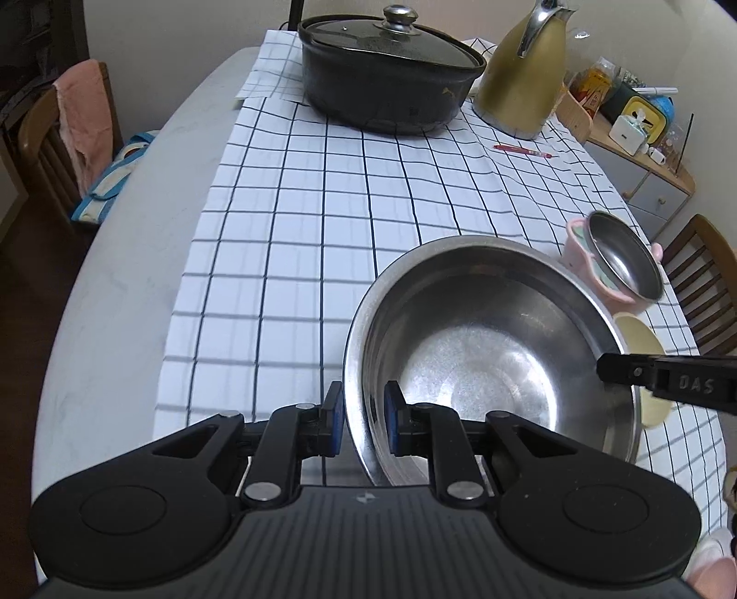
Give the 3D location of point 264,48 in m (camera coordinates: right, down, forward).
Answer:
(-0.171, -0.443, 0.452)

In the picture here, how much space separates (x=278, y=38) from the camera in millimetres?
450

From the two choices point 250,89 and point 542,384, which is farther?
point 250,89

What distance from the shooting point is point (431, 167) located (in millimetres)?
395

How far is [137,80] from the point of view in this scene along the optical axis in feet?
2.060

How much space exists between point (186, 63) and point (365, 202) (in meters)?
0.754

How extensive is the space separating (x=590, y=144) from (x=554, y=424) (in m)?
0.688

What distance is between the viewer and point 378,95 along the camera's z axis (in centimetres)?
35.2

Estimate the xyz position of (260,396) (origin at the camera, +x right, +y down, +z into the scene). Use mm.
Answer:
(-70, 61, 221)

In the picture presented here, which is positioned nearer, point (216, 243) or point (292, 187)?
point (216, 243)

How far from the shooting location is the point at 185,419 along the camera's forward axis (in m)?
0.202

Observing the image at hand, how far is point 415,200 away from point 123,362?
316 millimetres

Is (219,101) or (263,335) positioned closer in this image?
(263,335)

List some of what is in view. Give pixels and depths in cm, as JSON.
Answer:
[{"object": "gold kettle", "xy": [521, 74], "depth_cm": 41.7}, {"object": "large steel bowl", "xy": [484, 350], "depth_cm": 22.0}, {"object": "lidded black pot", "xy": [387, 74], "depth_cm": 32.3}, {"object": "red pen", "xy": [523, 151], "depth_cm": 48.0}, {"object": "bench", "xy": [115, 300], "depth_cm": 23.5}]

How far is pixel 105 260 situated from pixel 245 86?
342 mm

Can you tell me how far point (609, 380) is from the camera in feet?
0.583

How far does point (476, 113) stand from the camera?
519 mm

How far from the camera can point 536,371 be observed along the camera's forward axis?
22.2 centimetres
